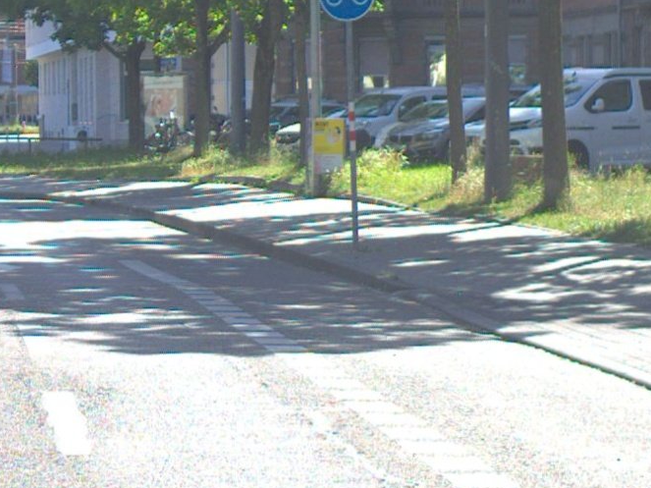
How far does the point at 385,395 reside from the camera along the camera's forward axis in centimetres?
1804

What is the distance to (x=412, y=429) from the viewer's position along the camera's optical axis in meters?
16.3

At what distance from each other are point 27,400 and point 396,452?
2.76 metres

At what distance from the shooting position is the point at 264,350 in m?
21.0

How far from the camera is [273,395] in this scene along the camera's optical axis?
1794 centimetres

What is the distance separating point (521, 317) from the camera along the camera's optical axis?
24.6m

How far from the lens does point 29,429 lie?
1584cm

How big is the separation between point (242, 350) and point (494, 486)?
721cm

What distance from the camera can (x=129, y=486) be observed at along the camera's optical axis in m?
13.7

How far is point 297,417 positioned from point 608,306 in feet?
29.0

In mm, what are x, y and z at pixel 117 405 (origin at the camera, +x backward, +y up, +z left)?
(-17133, -817, 1058)

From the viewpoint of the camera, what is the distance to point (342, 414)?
55.9ft

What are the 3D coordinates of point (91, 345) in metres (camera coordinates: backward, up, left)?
(-21.32, -0.64, 1.48)

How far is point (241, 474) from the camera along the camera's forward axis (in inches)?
559

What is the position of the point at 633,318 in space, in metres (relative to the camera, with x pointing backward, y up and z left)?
(-24.26, -0.53, -2.20)
